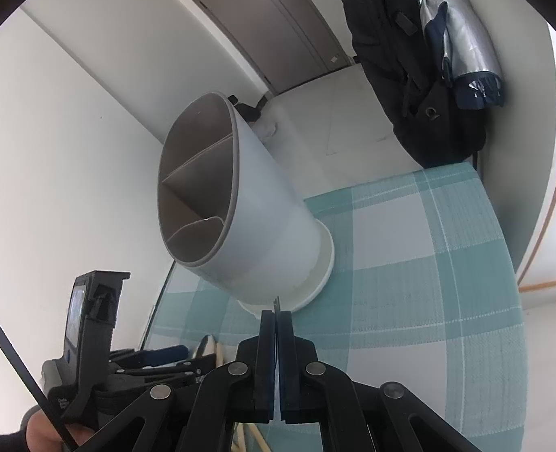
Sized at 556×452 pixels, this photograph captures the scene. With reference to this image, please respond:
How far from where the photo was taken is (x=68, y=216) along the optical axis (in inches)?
30.27

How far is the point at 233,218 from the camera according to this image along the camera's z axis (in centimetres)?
14.6

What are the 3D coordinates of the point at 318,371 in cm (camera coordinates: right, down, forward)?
(1.3, 4.7, 7.1)

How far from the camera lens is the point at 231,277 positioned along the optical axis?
17.4 cm

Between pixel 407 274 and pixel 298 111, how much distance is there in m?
1.783

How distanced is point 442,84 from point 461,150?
0.132 metres

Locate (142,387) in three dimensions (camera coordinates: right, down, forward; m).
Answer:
(-0.093, 0.107, 0.125)

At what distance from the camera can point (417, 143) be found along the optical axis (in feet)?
1.101

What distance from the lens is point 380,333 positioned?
0.162 meters

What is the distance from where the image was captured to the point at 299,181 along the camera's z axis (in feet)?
3.695

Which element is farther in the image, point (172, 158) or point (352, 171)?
point (352, 171)

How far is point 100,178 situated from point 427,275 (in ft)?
4.012

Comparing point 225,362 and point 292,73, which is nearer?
point 225,362

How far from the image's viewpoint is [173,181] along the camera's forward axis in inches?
8.06

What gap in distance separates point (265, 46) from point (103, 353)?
2.563 m

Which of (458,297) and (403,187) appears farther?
(403,187)

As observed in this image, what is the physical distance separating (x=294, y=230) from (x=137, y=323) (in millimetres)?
1090

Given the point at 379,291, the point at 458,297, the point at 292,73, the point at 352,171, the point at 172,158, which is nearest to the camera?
the point at 458,297

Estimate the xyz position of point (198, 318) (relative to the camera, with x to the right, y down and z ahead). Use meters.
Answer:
(-0.100, 0.114, 0.286)

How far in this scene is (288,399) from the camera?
62 millimetres

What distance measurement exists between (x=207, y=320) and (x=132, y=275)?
92.2cm

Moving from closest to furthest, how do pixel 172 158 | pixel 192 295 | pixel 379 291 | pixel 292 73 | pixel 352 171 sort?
pixel 379 291 < pixel 172 158 < pixel 192 295 < pixel 352 171 < pixel 292 73

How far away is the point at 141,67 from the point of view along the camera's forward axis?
1169 mm
